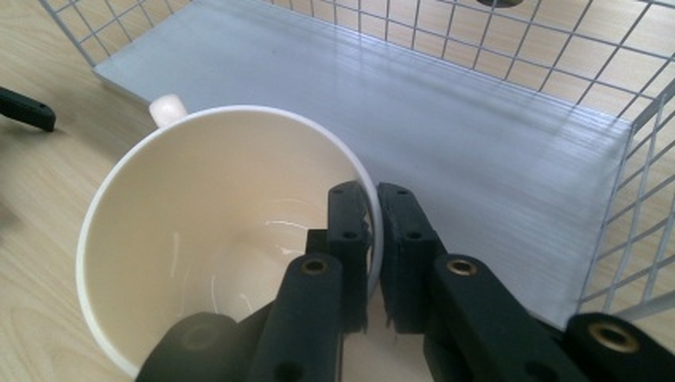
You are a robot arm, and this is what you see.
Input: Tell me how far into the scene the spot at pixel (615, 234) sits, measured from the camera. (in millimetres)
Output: Roughly 194 millimetres.
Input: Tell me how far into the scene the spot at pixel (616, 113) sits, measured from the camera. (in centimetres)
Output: Looks like 25.1 centimetres.
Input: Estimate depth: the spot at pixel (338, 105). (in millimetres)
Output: It's about 253 millimetres away.
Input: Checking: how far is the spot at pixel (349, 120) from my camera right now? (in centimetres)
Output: 24.4 centimetres.
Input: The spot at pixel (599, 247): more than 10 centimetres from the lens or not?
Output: yes
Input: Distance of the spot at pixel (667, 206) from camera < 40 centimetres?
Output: yes
